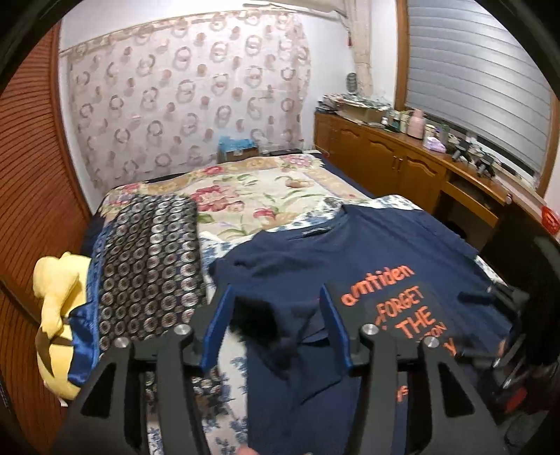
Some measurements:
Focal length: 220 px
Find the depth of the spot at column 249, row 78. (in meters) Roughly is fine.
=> ~1.58 meters
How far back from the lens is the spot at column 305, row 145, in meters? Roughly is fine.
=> ~2.21 meters
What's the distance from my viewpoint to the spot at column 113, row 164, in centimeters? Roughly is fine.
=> ~148 centimeters
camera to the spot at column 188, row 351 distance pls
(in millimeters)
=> ~65 millimeters
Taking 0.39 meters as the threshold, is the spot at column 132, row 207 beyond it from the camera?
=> no
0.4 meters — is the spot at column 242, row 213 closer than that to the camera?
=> no
